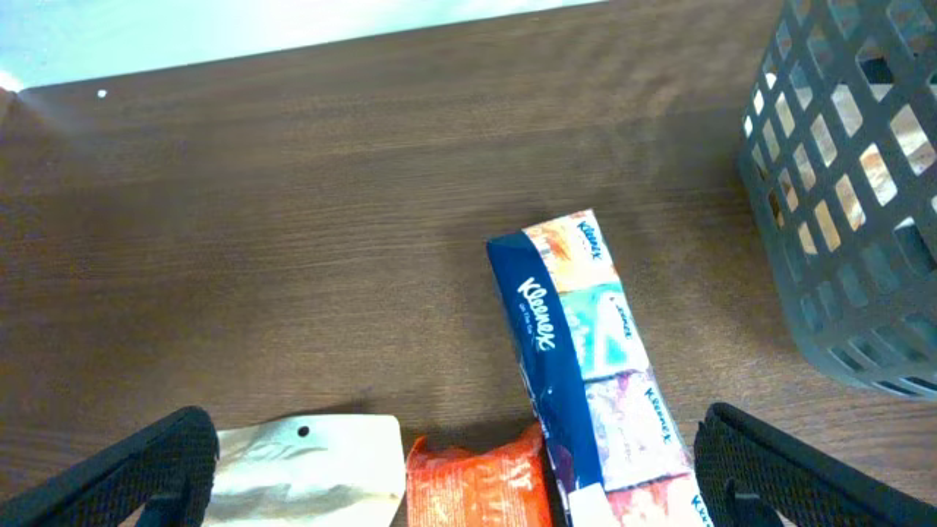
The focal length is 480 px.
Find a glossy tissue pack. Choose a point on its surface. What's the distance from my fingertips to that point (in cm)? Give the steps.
Where the fingertips would meet: pixel (465, 433), depth ≈ 9.5 cm
Glossy tissue pack: pixel (620, 458), depth ≈ 24.2 cm
Ahead = object depth - fingertip depth = 24.2 - 9.5 = 14.7 cm
Right of the fingertips ≈ 7.7 cm
Down from the fingertips ≈ 6.5 cm
Distance = sqrt(ahead^2 + right^2 + down^2) = sqrt(14.7^2 + 7.7^2 + 6.5^2) = 17.8 cm
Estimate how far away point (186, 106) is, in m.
0.48
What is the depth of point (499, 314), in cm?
34.3
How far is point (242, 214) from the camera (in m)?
0.41
